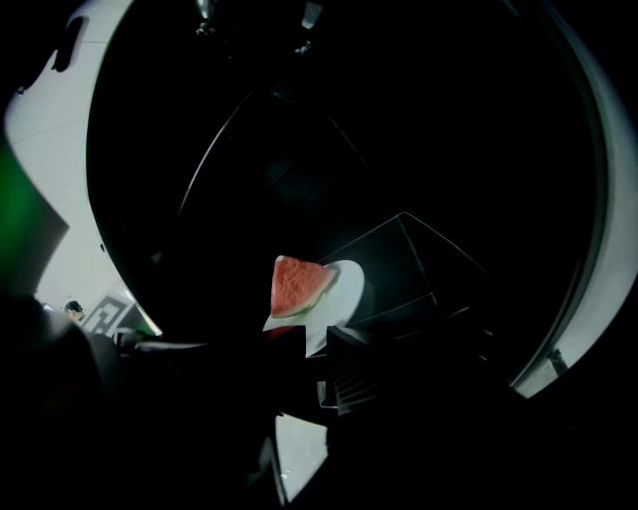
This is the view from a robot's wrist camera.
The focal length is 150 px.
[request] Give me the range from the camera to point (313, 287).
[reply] Approx. 18.5 cm
